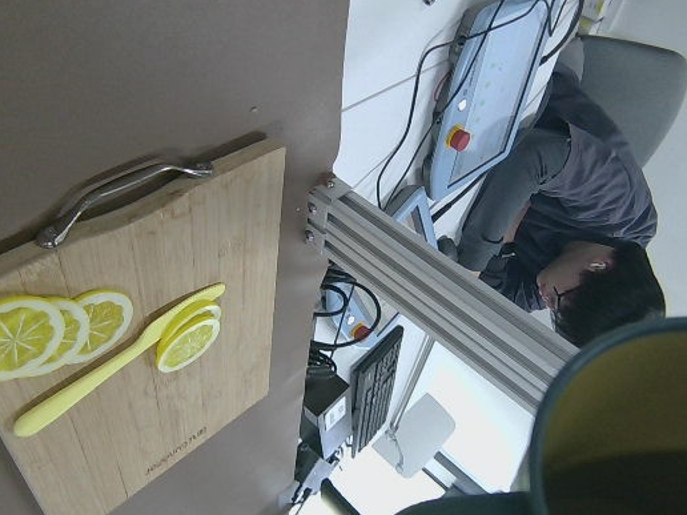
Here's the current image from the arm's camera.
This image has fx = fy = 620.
Of the surface at [617, 143] and the surface at [358, 129], the lower depth value goes to the surface at [358, 129].
From the camera's viewpoint, the farther of the surface at [571, 129] and the surface at [409, 124] is the surface at [571, 129].
The distance between the lens and the surface at [236, 429] is 70 centimetres.
